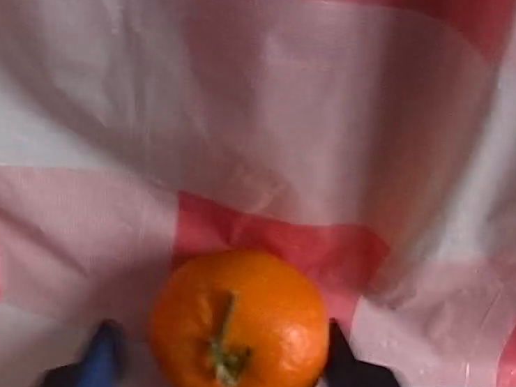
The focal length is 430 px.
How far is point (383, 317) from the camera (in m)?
0.12
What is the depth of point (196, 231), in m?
0.11
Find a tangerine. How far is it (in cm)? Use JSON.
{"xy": [239, 337], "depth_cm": 8.8}
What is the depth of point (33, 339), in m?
0.12
